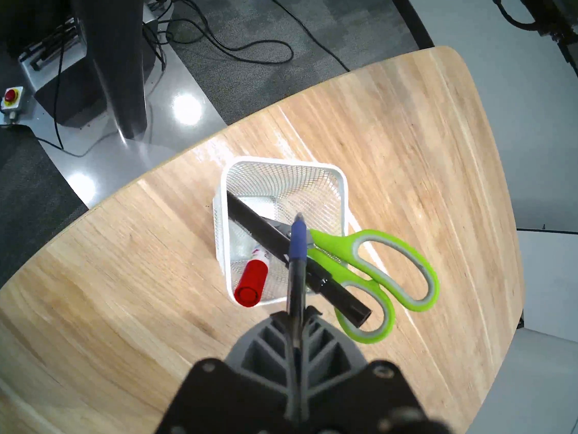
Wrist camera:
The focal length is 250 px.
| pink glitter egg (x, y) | Not in view. |
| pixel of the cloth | Cloth not found. |
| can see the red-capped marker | Yes. |
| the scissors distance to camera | 17 cm. |
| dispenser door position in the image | No dispenser door in view. |
